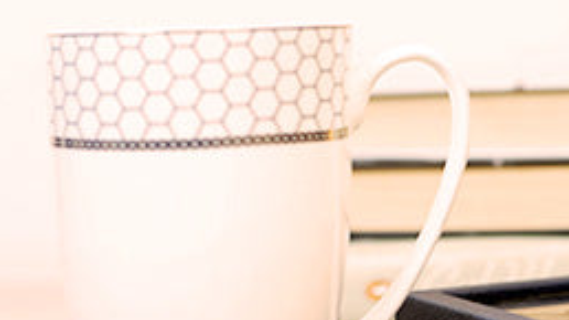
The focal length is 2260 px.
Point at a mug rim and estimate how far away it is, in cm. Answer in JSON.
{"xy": [197, 29], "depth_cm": 58.0}
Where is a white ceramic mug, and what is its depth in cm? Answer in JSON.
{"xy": [219, 215], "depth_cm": 58.0}
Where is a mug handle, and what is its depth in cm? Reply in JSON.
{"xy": [437, 210], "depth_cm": 62.7}
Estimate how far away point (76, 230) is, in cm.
59.4
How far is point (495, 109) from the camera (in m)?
0.898
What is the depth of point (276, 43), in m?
0.590
